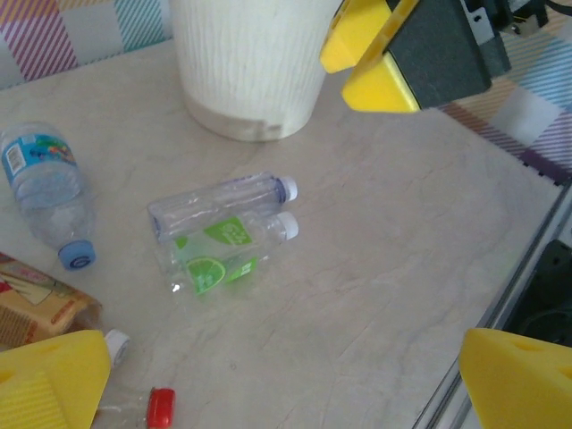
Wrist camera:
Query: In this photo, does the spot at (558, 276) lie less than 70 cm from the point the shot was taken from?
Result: yes
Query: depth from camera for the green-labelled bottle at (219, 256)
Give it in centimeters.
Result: 35.4 cm
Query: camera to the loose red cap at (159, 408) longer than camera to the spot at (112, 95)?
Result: no
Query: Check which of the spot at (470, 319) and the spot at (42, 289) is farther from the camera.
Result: the spot at (470, 319)
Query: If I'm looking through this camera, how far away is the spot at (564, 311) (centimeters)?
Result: 42.3 cm
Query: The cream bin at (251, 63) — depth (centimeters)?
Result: 41.7 cm
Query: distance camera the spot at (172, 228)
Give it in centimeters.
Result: 38.9 cm
